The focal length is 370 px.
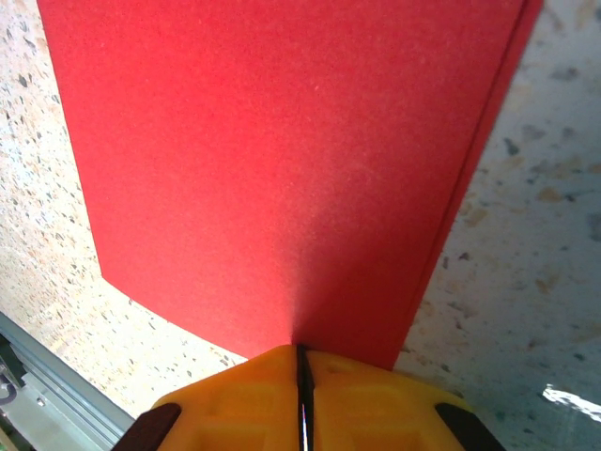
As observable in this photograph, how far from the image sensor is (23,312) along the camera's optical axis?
0.243m

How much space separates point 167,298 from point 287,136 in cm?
7.6

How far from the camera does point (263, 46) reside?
0.190 ft

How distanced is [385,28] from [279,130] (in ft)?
0.078

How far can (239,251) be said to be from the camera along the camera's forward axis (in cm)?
8.5

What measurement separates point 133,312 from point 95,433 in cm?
23.2

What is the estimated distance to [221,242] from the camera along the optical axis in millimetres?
87

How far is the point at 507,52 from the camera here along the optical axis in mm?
42

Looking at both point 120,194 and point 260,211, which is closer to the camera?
point 260,211

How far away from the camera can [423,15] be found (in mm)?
44

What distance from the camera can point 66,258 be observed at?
151mm

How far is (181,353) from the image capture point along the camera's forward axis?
5.19 inches

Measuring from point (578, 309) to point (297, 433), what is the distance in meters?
0.044

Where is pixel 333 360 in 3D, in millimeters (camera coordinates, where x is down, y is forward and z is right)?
(29, 80, 7)

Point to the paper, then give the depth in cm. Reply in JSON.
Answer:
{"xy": [282, 160], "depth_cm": 6.6}

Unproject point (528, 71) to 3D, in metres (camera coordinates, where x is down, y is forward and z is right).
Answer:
(-0.018, 0.042, 0.026)

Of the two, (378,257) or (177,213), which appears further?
(177,213)

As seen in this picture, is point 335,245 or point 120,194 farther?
point 120,194
